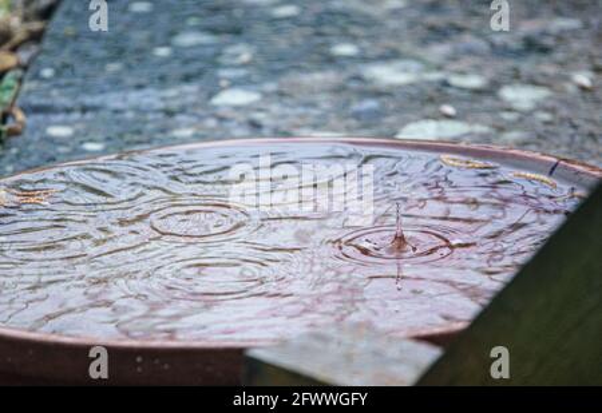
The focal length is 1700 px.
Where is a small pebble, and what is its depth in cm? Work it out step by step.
Pixel: (440, 130)
Endpoints: (399, 131), (490, 128)
Apparent span = sqrt((490 - 399)^2 + (131 - 128)^2) = 91 px
Actual span: about 4.5 cm
Depth = focal length * actual span / apparent span = 1700 * 4.5 / 91 = 84.1 cm
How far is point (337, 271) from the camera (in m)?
0.365
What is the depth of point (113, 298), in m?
0.354
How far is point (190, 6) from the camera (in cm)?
108.2
